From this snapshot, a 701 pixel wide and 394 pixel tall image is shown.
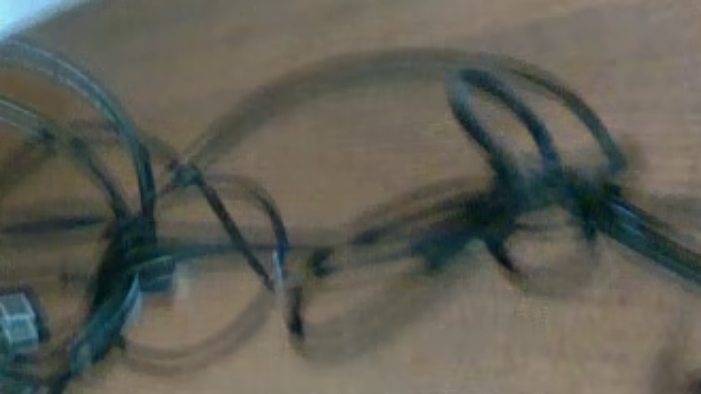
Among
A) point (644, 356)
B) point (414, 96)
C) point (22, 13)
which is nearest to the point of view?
point (644, 356)

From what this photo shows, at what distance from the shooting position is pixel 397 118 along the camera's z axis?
0.454 m

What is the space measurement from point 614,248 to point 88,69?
577 mm

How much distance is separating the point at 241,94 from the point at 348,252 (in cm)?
18.0

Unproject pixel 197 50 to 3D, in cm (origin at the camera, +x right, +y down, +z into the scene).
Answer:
(-13.5, -12.8, 60.8)

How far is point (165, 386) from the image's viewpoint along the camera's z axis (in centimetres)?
52.0

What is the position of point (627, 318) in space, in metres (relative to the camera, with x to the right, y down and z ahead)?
(0.129, 0.058, 0.338)

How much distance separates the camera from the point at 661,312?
330 mm

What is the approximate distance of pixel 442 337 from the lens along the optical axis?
392mm

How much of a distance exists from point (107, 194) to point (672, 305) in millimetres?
493

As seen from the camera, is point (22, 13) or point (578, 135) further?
point (22, 13)

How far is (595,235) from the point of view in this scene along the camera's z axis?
0.358m

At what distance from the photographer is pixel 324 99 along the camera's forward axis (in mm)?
497

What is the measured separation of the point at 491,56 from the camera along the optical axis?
1.388ft

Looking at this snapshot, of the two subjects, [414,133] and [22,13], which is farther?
[22,13]

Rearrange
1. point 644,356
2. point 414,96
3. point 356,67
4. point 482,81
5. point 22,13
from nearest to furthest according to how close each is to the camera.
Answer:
point 644,356, point 482,81, point 414,96, point 356,67, point 22,13

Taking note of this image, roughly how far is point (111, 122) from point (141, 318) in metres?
0.214

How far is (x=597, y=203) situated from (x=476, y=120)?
0.293 feet

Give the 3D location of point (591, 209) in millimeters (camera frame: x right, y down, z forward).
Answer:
(119, 7, 363)

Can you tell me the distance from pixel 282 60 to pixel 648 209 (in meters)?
0.292

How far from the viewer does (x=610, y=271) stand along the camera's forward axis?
348 mm

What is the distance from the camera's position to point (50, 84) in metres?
0.773

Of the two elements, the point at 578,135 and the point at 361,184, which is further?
the point at 361,184
